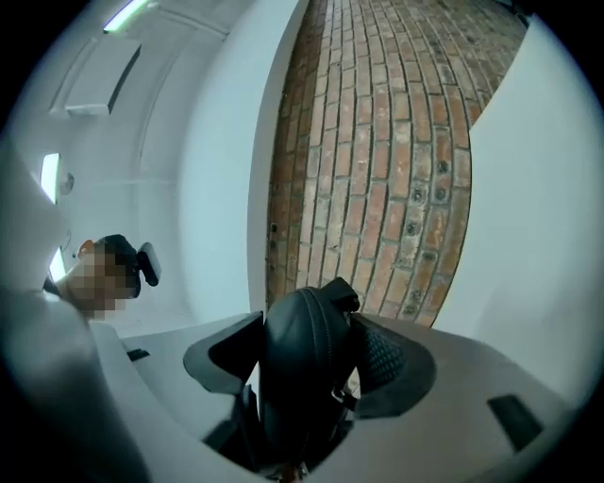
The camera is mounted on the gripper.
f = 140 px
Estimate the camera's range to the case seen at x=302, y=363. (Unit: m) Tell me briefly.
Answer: In camera coordinates, the case seen at x=302, y=363 has a depth of 0.074 meters.
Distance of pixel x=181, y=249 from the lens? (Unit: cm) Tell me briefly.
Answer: The range from the camera to pixel x=181, y=249 is 128.3 centimeters.
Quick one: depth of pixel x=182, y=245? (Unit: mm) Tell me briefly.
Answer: Measured from the camera, pixel x=182, y=245 is 1233 millimeters away.
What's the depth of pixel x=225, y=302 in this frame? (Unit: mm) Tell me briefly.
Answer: Along the camera's viewing axis, pixel x=225, y=302 is 753 millimeters out.
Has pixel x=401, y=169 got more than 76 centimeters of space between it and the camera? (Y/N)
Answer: N
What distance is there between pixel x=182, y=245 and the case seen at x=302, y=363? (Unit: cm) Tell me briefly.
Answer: The distance from pixel x=182, y=245 to the case seen at x=302, y=363 is 173.9 centimeters.
